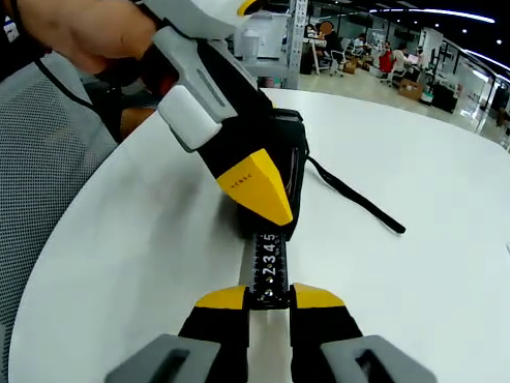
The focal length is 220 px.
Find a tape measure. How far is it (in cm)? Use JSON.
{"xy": [270, 286], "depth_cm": 11.6}
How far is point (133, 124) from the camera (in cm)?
79.1
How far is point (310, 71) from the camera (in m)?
3.734
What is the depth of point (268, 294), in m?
0.112
